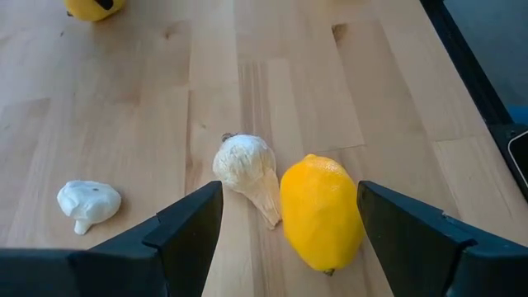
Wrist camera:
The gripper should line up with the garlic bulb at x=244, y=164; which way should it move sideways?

left

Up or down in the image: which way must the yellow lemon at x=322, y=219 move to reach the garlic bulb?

up

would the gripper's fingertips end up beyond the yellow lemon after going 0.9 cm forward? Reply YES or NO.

NO

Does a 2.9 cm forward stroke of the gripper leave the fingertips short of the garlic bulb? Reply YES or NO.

YES

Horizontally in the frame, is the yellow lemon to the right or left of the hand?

right

